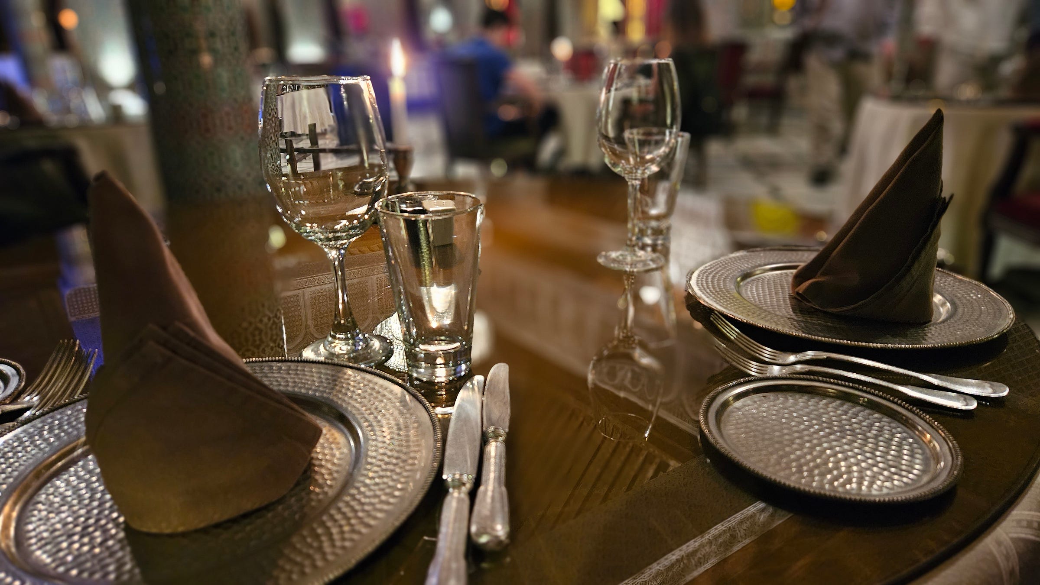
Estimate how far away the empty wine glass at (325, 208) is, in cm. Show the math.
Edge pixels: (324, 75), (329, 360)
Physical size ~ 26.7 cm
Size in the image = sqrt((329 - 324)**2 + (360 - 75)**2) = 285 px
Focal length ~ 660 px
Distance from the camera = focal length * physical size / size in the image = 660 * 26.7 / 285 = 61.8 cm
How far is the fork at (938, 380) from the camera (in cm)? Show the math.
Edge pixels: (713, 322), (1006, 395)
Physical size ~ 27.3 cm
Size in the image = sqrt((1006 - 713)**2 + (395 - 322)**2) = 302 px
Distance from the camera = focal length * physical size / size in the image = 660 * 27.3 / 302 = 59.7 cm
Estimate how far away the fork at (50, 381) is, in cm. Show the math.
Edge pixels: (0, 391), (88, 365)
Physical size ~ 8.7 cm
Size in the image = sqrt((88 - 0)**2 + (391 - 365)**2) = 92 px
Distance from the camera = focal length * physical size / size in the image = 660 * 8.7 / 92 = 62.4 cm
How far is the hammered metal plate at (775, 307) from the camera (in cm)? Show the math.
Edge pixels: (692, 272), (1010, 328)
Physical size ~ 33.3 cm
Size in the image = sqrt((1010 - 692)**2 + (328 - 272)**2) = 323 px
Distance from the camera = focal length * physical size / size in the image = 660 * 33.3 / 323 = 68.0 cm
